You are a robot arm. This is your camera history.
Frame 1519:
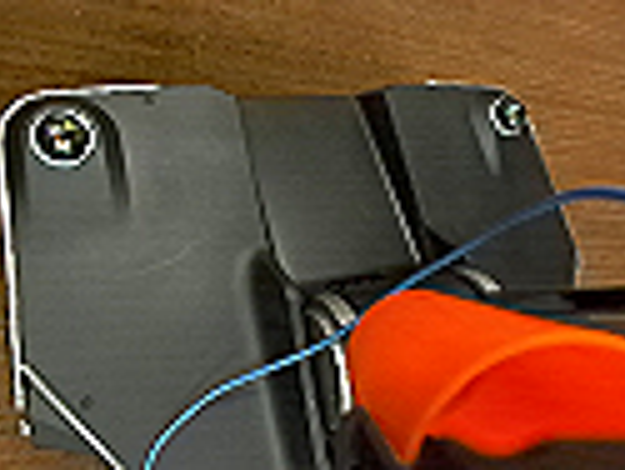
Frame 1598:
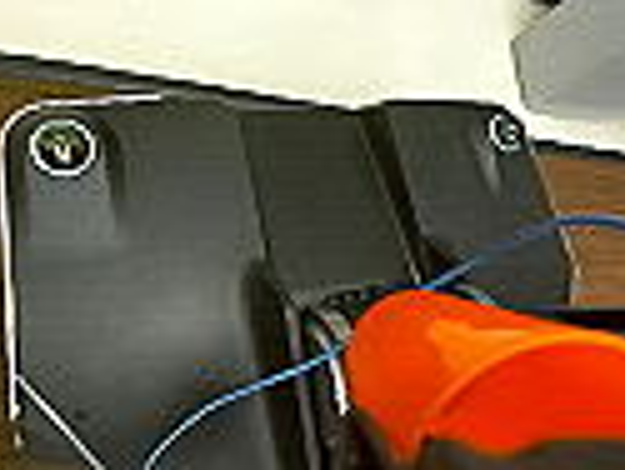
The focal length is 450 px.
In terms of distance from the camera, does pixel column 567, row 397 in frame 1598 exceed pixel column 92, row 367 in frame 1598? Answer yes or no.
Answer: No
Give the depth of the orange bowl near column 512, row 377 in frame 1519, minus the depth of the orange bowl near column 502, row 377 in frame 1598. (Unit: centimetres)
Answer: 2.7 cm
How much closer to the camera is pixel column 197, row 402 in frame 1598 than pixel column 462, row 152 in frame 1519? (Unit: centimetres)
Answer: 20.2 cm
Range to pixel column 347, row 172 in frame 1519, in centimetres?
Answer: 55.5 cm
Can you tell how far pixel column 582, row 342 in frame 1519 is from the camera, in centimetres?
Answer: 15.3 cm
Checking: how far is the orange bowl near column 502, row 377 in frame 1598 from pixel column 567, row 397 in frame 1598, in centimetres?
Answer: 2.3 cm
